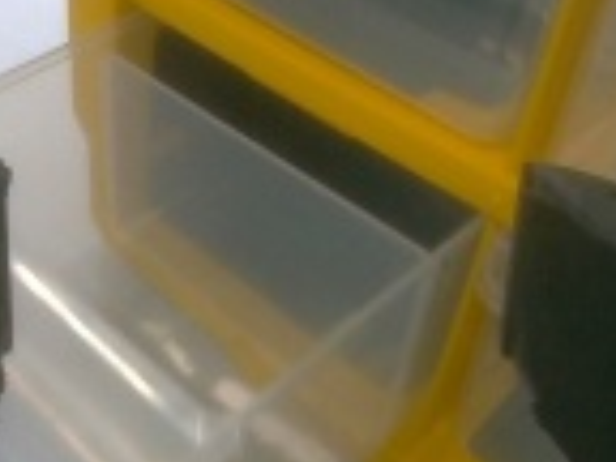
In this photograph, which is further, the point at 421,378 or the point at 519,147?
the point at 421,378

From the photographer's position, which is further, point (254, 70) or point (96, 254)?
point (96, 254)

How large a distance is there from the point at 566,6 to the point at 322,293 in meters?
0.096

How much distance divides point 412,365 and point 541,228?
14.3 centimetres

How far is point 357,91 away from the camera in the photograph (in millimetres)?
227

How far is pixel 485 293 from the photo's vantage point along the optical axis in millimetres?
222

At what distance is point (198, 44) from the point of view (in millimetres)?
259

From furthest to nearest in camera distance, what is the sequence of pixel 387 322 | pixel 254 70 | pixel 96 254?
pixel 96 254, pixel 254 70, pixel 387 322

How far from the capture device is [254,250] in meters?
0.256

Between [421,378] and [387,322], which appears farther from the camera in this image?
[421,378]

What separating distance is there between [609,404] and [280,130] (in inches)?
6.88

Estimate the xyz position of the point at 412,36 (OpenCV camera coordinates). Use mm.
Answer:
(23, -45, 215)

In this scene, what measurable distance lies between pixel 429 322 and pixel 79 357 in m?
0.085

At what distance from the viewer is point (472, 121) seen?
0.215 metres

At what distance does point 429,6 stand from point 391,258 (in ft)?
0.190

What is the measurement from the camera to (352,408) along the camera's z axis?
22.2cm

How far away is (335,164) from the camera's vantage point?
245mm

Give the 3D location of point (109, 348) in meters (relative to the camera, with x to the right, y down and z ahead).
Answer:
(-0.038, 0.023, 0.178)

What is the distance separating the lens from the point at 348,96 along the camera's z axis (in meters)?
0.227

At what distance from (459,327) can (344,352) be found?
0.180 feet

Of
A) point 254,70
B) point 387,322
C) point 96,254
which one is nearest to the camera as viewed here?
point 387,322

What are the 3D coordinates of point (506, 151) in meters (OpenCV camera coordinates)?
(0.043, -0.018, 0.212)

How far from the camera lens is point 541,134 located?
0.204 metres
